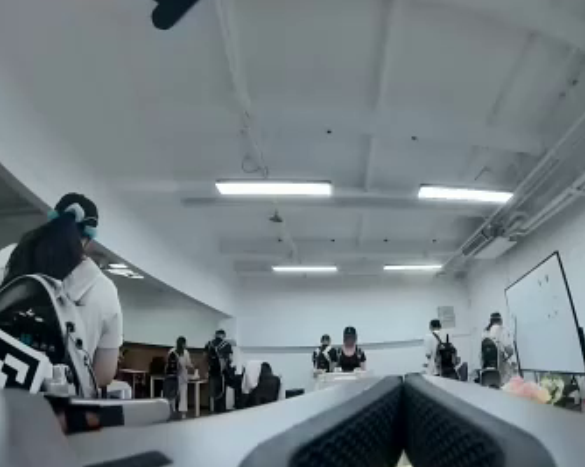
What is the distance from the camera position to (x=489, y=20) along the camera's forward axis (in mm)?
1682

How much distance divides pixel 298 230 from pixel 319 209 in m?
0.836

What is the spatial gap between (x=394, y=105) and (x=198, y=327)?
246.80 inches

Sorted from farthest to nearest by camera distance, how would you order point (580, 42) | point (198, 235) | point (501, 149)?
point (198, 235), point (501, 149), point (580, 42)

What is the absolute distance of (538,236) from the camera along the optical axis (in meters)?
3.141

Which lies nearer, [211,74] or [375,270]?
[211,74]

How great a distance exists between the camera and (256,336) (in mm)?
6171

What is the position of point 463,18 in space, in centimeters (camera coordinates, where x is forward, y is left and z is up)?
(177.6, -137.6, 212.2)

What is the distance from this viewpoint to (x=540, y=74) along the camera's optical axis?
6.119ft

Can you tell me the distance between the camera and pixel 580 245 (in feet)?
7.191

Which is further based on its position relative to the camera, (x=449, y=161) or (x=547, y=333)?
(x=449, y=161)

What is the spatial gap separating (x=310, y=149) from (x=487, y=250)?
368.8 cm

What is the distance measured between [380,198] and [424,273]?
10.248 ft

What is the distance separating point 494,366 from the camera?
8.280 feet

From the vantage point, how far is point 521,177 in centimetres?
306.8

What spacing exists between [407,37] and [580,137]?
2.509 m

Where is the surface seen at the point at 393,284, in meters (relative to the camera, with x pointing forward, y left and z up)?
(6.022, -2.361, -1.242)

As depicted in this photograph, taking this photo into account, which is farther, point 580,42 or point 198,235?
point 198,235

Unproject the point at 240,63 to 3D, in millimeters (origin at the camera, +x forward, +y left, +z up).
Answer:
(2757, 656, 1776)

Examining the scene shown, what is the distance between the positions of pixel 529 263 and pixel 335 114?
4.084m

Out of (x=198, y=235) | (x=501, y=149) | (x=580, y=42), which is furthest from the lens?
(x=198, y=235)

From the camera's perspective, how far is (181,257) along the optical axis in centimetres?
476.2

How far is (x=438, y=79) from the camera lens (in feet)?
7.870
